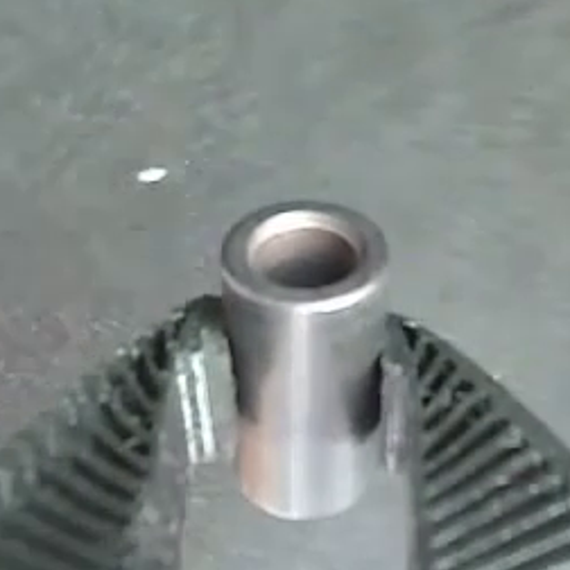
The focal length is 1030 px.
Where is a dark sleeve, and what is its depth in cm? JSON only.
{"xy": [306, 374], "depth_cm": 11.8}
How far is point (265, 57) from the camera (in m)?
0.17
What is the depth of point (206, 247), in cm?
19.2
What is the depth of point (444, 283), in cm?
19.4
